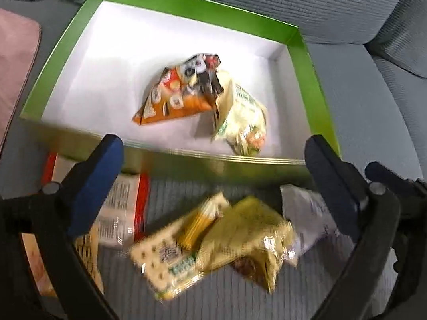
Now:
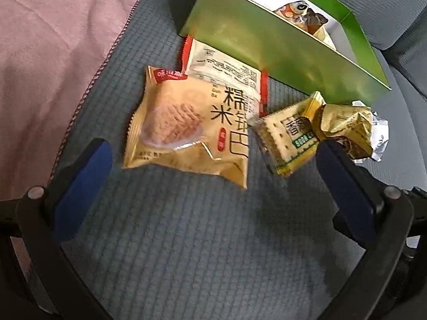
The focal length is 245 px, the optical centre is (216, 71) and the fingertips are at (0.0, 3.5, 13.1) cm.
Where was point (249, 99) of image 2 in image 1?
[118, 225]
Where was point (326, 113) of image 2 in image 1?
[206, 243]
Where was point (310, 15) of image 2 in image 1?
[202, 82]
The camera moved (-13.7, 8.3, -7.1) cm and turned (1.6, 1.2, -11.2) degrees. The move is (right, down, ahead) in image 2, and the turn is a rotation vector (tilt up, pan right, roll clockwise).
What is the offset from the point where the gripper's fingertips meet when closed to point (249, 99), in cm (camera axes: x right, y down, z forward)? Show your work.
Same point in image 1: (118, 225)
Lens distortion: too large to triangulate
Depth by eye ≈ 22.3 cm
Right of the camera = (x - centre x) * depth / focal length = (249 - 216) * 22.3 / 245 = 3.0 cm
Down from the camera = (y - centre y) * depth / focal length = (99 - 71) * 22.3 / 245 = 2.5 cm
Offset = (right, down, depth) - fingertips = (3.0, 2.5, 22.3) - (0.0, 3.5, 13.1) = (3.0, -1.0, 9.2) cm
Is that point where the fingertips would close? no
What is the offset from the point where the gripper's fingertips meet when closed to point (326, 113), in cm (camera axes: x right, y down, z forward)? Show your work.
Same point in image 1: (206, 243)
Lens distortion: too large to triangulate
Depth by eye ≈ 21.1 cm
Right of the camera ≈ 10.3 cm
Down from the camera ≈ 4.0 cm
Offset = (right, down, depth) - fingertips = (10.3, 4.0, 21.1) - (0.0, 3.5, 13.1) = (10.3, 0.5, 8.0) cm
Is that point where the fingertips would close? no
